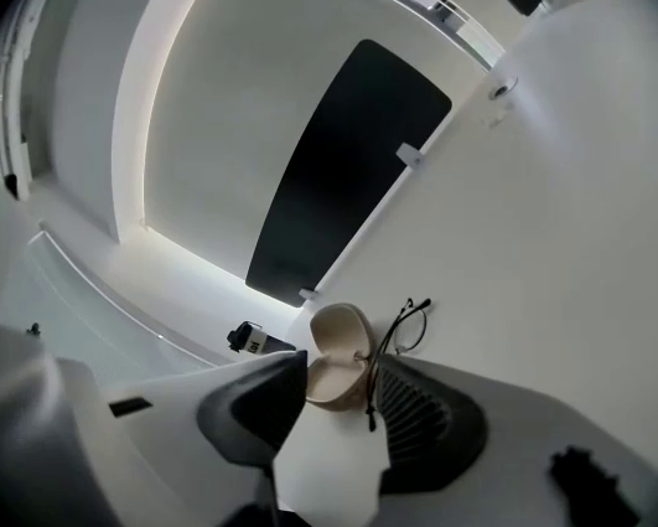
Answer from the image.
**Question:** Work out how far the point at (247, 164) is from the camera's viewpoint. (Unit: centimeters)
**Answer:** 61.0 cm

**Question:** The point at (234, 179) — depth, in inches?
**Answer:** 25.5 in

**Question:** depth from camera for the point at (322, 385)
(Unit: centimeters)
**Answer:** 27.5 cm

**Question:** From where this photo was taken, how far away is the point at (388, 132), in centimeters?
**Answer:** 34.4 cm

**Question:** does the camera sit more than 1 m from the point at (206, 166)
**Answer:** no

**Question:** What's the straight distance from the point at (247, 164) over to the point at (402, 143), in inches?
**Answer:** 21.2 in

